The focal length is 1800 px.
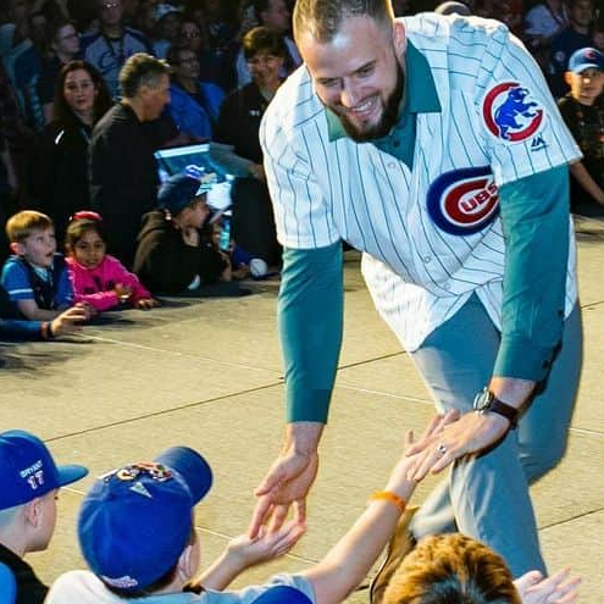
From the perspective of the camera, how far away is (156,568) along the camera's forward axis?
125 inches

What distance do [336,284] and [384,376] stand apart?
397cm

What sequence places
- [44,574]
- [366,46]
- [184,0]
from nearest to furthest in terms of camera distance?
[366,46]
[44,574]
[184,0]

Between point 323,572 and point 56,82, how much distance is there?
9107mm

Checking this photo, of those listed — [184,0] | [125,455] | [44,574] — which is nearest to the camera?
[44,574]

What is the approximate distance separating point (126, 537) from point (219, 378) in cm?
549

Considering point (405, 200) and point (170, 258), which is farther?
point (170, 258)

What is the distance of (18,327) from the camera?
31.3 ft

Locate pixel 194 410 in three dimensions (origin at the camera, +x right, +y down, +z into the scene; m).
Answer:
(-0.48, 0.49, 8.07)

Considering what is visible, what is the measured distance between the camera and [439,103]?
439 cm

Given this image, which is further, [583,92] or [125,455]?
[583,92]

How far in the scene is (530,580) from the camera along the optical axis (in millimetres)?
3123

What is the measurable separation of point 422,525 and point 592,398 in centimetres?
316

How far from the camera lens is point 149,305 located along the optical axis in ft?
33.6

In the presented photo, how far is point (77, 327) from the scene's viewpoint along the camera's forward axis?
9721mm

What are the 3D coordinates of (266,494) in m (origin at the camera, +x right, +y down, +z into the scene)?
(-0.08, 0.44, 4.11)

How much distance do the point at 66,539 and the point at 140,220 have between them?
4297mm

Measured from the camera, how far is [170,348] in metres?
9.32

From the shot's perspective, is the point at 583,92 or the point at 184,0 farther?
the point at 184,0

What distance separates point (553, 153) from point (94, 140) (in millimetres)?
6336

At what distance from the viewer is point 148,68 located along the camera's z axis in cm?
1043

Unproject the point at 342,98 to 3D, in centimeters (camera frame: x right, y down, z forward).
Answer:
(9, -48, 429)

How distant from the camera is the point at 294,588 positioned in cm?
319
